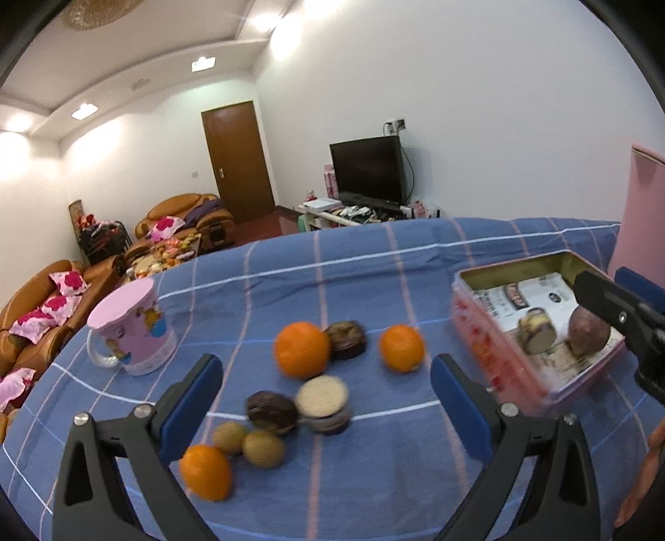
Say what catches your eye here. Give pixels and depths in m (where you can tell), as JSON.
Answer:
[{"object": "pale-topped cake", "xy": [323, 403], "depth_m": 0.151}, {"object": "small cake", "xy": [535, 336], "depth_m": 0.153}, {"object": "pink tin", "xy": [498, 354], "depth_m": 0.147}, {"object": "purple sweet potato", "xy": [587, 329]}, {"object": "pink mug", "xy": [128, 328], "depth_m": 0.204}]

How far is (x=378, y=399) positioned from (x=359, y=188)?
6.027 feet

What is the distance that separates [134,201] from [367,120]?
3655 mm

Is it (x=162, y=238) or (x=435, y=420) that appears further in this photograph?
(x=162, y=238)

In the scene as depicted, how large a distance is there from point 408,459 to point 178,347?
0.899 ft

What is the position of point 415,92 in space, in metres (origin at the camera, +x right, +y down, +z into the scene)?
(0.538, -1.141, 1.120)

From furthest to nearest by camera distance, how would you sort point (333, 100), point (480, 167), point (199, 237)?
point (199, 237), point (333, 100), point (480, 167)

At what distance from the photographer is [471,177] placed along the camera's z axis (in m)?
1.097

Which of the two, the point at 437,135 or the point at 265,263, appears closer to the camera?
the point at 265,263

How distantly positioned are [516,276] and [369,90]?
1.840 meters

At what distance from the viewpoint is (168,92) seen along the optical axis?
2631 mm

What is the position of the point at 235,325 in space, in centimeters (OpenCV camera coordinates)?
(-10.5, 4.8, 28.3)

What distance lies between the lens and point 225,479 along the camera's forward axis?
115mm

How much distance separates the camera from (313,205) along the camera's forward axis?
6.970ft

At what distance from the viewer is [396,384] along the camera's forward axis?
184 mm

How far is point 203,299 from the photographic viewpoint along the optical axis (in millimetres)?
314

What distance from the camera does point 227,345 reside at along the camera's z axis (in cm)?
25.5

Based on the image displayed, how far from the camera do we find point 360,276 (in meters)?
0.282
